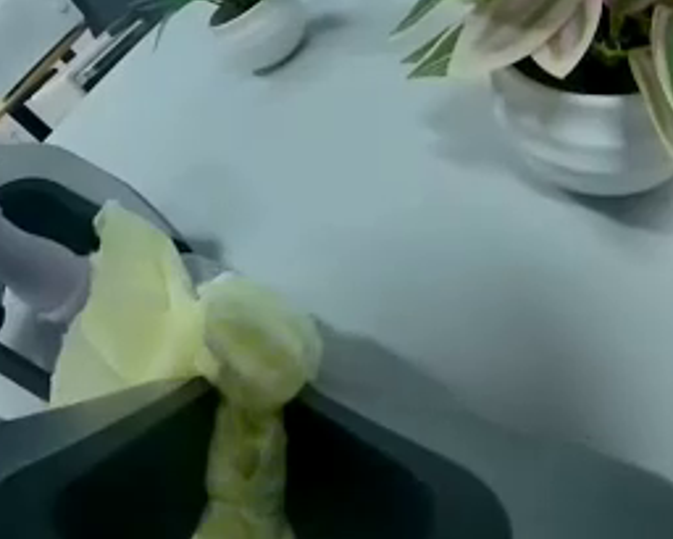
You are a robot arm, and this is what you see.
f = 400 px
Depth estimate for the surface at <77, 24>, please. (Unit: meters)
1.076 meters.
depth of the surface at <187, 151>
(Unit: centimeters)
22.4 centimeters.
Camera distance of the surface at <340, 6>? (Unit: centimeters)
23.2 centimeters.
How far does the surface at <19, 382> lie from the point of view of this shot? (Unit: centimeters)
11.6 centimeters.
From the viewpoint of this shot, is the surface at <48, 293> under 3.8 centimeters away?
No.
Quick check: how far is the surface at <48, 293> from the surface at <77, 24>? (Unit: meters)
1.589 meters.
